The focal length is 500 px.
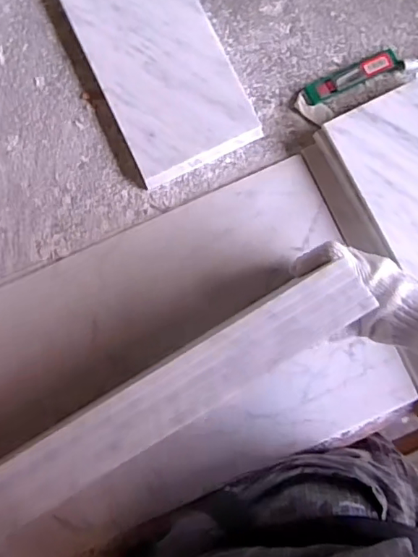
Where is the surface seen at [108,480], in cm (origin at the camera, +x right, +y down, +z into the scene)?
(-10.9, 21.5, 56.0)

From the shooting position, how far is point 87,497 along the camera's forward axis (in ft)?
1.837

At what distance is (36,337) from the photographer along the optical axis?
57.1 cm

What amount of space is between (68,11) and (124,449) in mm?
496

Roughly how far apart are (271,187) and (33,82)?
1.066 feet

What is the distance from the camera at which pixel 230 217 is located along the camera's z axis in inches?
22.54

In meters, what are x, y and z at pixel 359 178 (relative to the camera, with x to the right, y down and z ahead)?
(0.166, -0.113, 0.560)

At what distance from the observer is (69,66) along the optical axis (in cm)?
58.7

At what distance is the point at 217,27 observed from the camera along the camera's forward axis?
0.594 meters

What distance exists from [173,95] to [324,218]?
0.229 metres

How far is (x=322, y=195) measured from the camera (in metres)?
0.590

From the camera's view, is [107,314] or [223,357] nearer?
[223,357]

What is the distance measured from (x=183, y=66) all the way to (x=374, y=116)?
0.745 feet

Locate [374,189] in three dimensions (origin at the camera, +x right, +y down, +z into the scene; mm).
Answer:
(183, -101, 562)

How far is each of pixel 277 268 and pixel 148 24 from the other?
1.083 feet

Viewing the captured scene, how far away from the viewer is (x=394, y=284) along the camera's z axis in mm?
472

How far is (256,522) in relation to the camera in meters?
0.462

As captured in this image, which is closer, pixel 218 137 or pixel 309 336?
pixel 309 336

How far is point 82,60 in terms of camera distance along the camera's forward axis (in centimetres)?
57.9

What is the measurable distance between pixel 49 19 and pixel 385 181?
0.455 m
